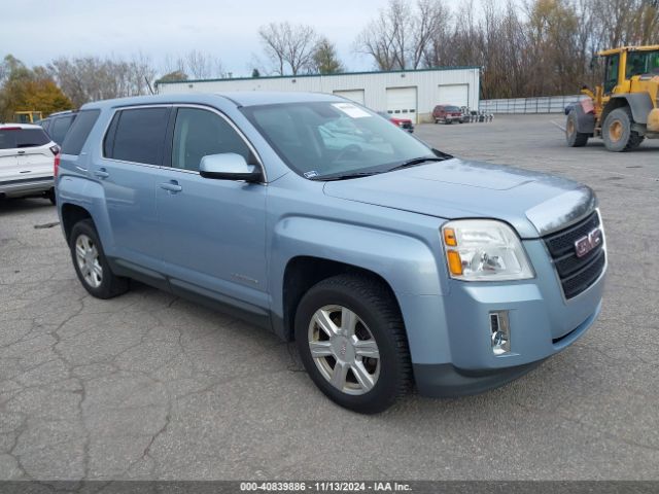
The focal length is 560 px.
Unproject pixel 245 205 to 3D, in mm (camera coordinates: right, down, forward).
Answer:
(-521, -259, 3473)

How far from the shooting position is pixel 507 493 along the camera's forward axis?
2.48 m

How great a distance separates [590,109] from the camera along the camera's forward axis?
58.9 feet

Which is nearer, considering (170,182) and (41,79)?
(170,182)

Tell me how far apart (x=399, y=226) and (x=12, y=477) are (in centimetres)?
227

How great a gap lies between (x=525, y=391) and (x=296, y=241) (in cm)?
162

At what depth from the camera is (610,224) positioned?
711 cm

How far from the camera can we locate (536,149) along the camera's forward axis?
18.8m

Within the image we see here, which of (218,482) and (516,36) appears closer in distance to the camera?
(218,482)

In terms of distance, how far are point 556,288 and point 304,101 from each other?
2.32 metres

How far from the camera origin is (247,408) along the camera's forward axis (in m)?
3.29

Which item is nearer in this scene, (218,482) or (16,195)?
(218,482)

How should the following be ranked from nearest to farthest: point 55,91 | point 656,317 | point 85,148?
point 656,317, point 85,148, point 55,91

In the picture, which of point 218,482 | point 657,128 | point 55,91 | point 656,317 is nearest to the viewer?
point 218,482

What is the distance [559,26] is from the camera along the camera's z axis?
200ft

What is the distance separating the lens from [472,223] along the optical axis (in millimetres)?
2658

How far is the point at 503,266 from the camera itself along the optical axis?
264 cm

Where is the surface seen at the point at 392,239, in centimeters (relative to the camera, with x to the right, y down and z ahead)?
(31, -4, 276)

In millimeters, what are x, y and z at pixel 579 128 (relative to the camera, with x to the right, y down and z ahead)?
(8117, -3866, 18188)

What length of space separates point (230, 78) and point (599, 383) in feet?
159

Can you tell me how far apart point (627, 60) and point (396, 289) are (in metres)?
16.7

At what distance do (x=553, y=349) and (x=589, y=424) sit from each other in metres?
0.53

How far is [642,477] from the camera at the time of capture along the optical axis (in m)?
2.54
